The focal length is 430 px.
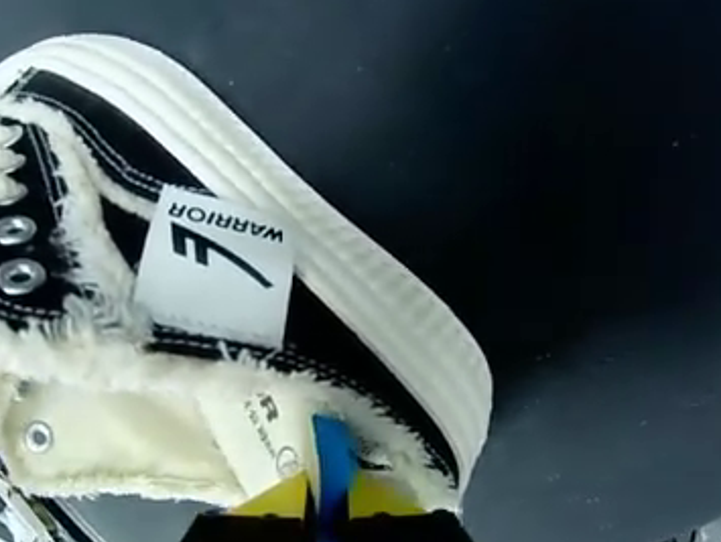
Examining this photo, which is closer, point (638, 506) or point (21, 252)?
point (21, 252)

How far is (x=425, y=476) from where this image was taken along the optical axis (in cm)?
9.0

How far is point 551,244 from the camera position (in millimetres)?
110

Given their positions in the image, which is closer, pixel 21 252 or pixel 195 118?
pixel 21 252

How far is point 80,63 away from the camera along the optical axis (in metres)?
0.110

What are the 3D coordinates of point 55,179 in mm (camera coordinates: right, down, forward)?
(-79, -26, 90)

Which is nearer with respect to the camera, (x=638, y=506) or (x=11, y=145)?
(x=11, y=145)

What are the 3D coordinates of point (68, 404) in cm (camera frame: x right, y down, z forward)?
(-9.4, 4.2, 11.0)

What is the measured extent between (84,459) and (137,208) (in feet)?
0.278

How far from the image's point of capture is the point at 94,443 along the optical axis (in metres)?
0.110

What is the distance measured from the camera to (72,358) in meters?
0.059

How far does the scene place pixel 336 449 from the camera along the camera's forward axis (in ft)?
0.282

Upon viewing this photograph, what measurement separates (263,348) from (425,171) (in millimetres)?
66

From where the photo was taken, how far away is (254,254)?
95 mm

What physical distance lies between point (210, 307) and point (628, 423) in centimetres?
13.3

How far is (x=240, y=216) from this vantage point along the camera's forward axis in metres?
0.100

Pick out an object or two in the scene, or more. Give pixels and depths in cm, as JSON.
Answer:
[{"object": "insole", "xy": [332, 504], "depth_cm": 8.0}]

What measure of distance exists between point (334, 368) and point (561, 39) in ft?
0.319
